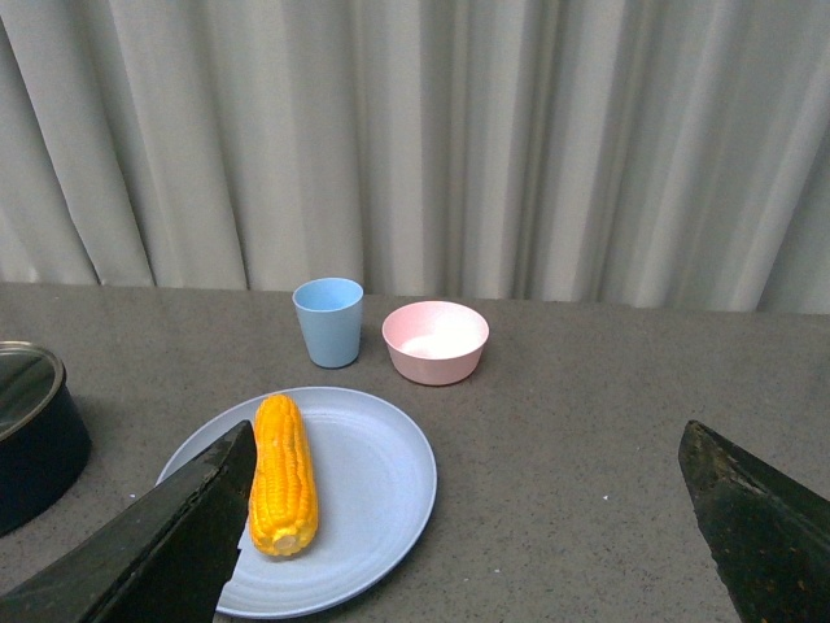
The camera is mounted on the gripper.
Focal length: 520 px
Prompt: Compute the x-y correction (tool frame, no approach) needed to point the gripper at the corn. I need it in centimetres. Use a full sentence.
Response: To center the corn on the tool axis, the gripper moves 10.9 centimeters to the left and 23.0 centimeters down.

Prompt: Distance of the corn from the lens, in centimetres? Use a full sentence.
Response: From the lens, the corn is about 39.3 centimeters away.

